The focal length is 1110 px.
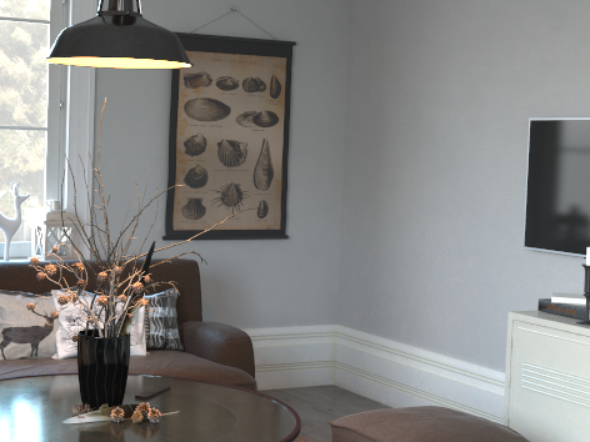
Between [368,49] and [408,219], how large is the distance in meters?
1.04

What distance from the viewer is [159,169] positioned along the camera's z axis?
602 cm

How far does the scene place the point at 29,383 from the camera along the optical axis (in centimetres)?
409

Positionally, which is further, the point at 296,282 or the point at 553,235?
the point at 296,282

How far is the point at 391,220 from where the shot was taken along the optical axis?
6223mm

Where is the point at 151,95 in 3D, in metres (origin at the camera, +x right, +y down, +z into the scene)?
(-0.78, -0.68, 5.96)

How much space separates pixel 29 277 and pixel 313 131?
6.96 feet

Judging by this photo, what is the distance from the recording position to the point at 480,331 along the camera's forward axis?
5.60 meters

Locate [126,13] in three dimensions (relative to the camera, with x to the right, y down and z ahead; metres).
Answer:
(-0.55, -0.68, 3.56)

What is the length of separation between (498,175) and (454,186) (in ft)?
1.09

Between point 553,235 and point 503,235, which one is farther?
point 503,235

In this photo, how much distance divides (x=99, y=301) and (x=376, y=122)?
308 centimetres

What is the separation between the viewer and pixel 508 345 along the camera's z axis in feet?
15.3

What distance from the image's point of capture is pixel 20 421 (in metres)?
3.54

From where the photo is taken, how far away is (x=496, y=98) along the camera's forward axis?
216 inches

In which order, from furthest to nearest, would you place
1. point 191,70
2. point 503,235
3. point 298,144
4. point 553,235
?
point 298,144, point 191,70, point 503,235, point 553,235

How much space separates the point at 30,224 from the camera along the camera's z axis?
571 cm

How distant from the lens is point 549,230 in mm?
5136

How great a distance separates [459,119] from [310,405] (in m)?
1.74

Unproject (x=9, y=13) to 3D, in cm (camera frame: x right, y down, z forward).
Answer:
(-146, -107, 557)

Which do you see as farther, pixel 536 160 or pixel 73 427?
pixel 536 160

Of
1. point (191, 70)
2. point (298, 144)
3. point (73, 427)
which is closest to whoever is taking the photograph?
point (73, 427)

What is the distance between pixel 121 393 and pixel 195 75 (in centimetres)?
273
